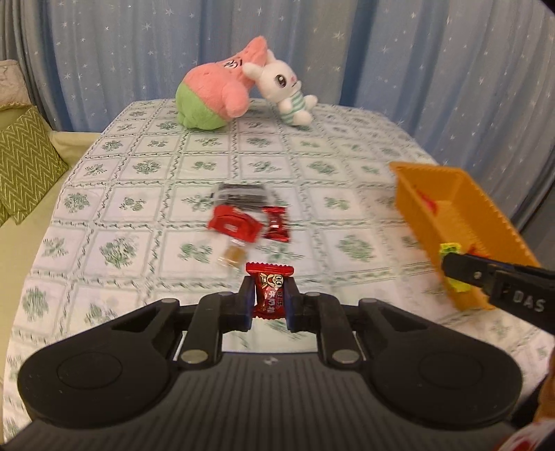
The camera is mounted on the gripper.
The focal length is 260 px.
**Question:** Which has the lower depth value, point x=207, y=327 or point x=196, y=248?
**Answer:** point x=207, y=327

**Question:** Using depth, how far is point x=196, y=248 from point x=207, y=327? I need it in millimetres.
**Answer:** approximately 233mm

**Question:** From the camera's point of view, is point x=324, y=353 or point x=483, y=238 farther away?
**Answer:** point x=483, y=238

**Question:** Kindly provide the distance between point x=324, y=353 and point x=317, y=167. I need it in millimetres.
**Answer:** approximately 407mm

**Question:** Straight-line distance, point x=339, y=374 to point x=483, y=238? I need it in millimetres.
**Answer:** approximately 475mm

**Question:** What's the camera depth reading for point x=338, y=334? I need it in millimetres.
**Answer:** approximately 71mm

